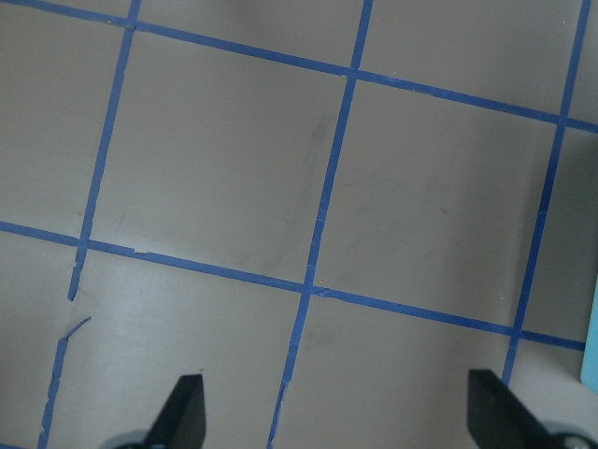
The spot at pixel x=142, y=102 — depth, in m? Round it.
0.46 metres
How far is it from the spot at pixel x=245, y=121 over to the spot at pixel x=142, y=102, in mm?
111 millimetres
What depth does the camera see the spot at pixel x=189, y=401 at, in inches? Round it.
5 inches
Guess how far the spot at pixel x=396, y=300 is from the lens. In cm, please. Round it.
47 centimetres
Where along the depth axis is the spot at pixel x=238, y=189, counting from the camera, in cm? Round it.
47 centimetres
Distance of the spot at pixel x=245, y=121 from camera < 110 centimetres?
yes
